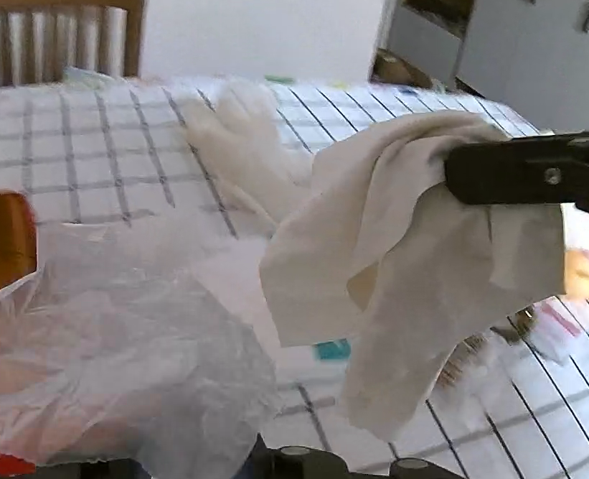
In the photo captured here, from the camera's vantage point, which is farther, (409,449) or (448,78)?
(448,78)

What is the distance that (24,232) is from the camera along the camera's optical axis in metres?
0.296

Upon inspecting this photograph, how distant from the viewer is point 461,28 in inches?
105.73

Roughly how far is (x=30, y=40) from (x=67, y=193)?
0.826m

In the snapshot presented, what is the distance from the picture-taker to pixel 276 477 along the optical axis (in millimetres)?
93

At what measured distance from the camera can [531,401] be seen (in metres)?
0.335

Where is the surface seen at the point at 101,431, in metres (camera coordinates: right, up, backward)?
(-0.039, -0.039, -0.100)

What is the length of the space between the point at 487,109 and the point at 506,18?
201.3 centimetres

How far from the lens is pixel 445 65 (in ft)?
9.266

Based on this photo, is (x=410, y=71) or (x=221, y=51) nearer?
(x=221, y=51)

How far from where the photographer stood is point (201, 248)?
13.89 inches

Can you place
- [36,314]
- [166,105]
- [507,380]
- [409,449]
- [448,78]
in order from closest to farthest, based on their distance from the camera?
1. [36,314]
2. [409,449]
3. [507,380]
4. [166,105]
5. [448,78]

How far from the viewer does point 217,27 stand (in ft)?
4.159

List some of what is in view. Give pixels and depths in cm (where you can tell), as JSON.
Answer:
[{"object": "wooden chair", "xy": [41, 27], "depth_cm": 102.2}, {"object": "crumpled clear plastic bag", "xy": [116, 350]}, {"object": "cloth", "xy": [397, 277], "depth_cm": 17.4}]

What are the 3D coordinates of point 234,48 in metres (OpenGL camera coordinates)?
(-0.140, 0.495, -1.326)

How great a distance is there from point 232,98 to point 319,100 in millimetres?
187

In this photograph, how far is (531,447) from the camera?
0.303 m

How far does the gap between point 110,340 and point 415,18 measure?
3208mm
